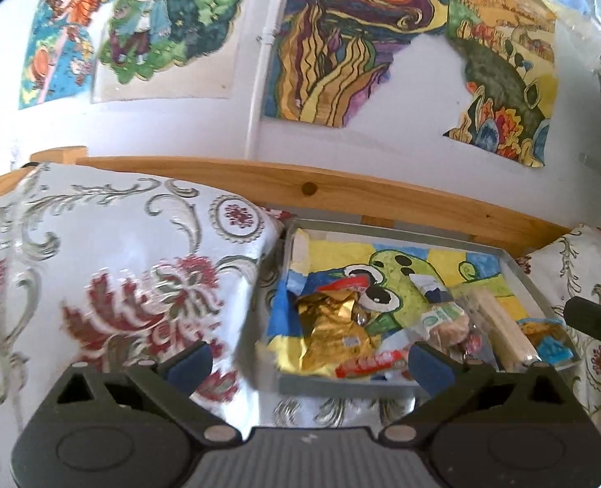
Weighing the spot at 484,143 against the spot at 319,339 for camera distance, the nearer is the spot at 319,339.
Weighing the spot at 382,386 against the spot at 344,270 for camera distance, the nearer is the spot at 382,386.
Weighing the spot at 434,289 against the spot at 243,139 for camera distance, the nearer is the spot at 434,289.
